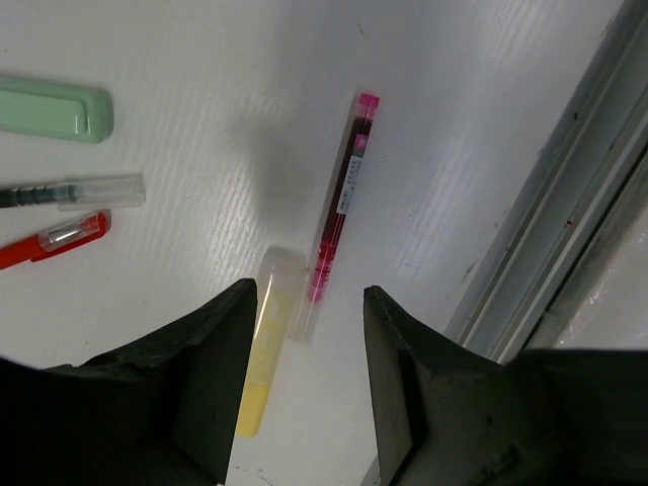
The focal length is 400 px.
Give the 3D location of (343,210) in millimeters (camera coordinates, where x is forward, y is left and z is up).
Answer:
(204, -10, 19)

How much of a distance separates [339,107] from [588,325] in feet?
0.65

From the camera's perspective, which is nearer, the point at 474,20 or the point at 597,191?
the point at 474,20

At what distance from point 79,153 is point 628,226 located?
29.3cm

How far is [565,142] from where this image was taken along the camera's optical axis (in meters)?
0.20

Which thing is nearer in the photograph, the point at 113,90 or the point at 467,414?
the point at 467,414

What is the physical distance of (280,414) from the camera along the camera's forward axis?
0.26 m

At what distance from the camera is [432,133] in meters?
0.20

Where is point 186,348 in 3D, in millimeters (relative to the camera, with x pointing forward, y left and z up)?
(83, 29, -21)

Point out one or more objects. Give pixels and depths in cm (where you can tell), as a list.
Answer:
- pink-red pen (339, 208): 20.3 cm
- clear-barrelled dark pen (72, 190)
- red pen (51, 239): 20.5 cm
- aluminium rail (547, 224): 22.3 cm
- green highlighter (57, 110): 17.2 cm
- yellow highlighter (262, 354): 23.0 cm

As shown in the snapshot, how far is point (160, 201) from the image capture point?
0.670 feet

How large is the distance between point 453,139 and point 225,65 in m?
0.12

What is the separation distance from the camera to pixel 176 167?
19.9 centimetres

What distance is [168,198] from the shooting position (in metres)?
0.20

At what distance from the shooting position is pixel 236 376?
121 millimetres

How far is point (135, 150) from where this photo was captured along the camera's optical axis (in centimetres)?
19.4

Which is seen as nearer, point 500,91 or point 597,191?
point 500,91

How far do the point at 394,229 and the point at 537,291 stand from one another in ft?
0.33
